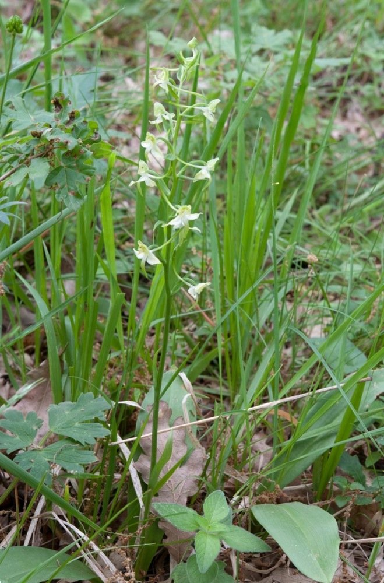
Question: How broad is the fallen dead leaf at column 178, row 478?
Answer: 41 mm

Question: Let me know the length of the pale dry stick at column 242, row 411.
Answer: 188 mm

Question: Quick one: the pale dry stick at column 242, row 411 or the orchid plant, which is farther out from the camera?
Answer: The pale dry stick

